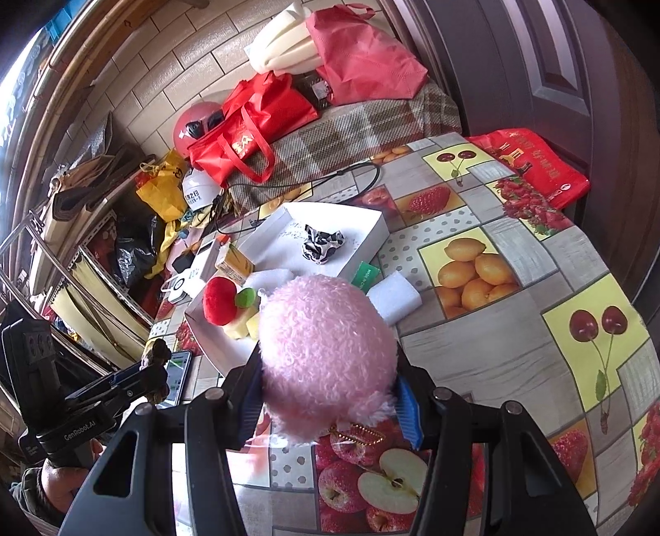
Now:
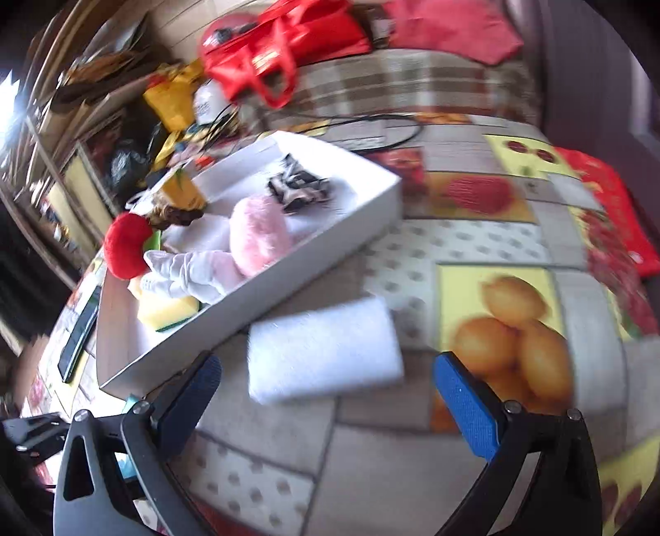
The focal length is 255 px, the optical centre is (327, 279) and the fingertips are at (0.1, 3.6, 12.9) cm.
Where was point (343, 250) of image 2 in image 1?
[367, 259]
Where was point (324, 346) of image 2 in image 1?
[378, 302]
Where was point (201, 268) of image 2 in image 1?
[293, 293]
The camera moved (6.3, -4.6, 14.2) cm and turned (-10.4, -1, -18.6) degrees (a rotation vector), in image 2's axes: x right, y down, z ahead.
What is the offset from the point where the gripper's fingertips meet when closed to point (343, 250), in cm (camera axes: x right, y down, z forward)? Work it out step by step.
Match in image 1: (367, 259)
Lens distortion: small
Corrected for the turn = (367, 259) rotated by (10.4, 1, 18.6) degrees = (385, 227)
Shift in x = 385 - 343 = 42 px
Pixels from centre = 385 - 327 = 58 px
Depth = (focal length · move right - pixels from centre · move ahead) / shift = (255 · 6.3 - 58 · 14.2) / 42 = (1606.5 - 823.6) / 42 = 782.9 / 42 = 18.6 cm
Right of the camera = (x - centre x) · depth / focal length = (343 - 327) · 18.6 / 255 = 1.2 cm
Down from the camera = (y - centre y) · depth / focal length = (250 - 279) · 18.6 / 255 = -2.1 cm
Offset = (right, down, depth) - fingertips = (1.2, -2.1, 18.6) - (0.1, 3.6, 12.9) = (1.1, -5.7, 5.7) cm
If I closed now, would that point be between the fingertips? no
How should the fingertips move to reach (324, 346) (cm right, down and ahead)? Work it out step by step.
Match in image 1: (378, 302)
Lens distortion: small
Corrected for the turn = (378, 302) rotated by (10.4, 1, 18.6) degrees = (380, 272)
Shift in y = 272 - 346 = -74 px
Pixels from centre = 272 - 279 = -7 px
Depth = (focal length · move down - pixels from centre · move ahead) / shift = (255 · (-4.6) - (-7) · 14.2) / (-74) = (-1173 - (-99.4)) / (-74) = -1073.6 / (-74) = 14.5 cm
Right of the camera = (x - centre x) · depth / focal length = (324 - 327) · 14.5 / 255 = -0.2 cm
Down from the camera = (y - centre y) · depth / focal length = (346 - 279) · 14.5 / 255 = 3.8 cm
Offset = (right, down, depth) - fingertips = (-0.2, 3.8, 14.5) - (0.1, 3.6, 12.9) = (-0.3, 0.2, 1.6) cm
If I closed now, would that point be between the fingertips? maybe
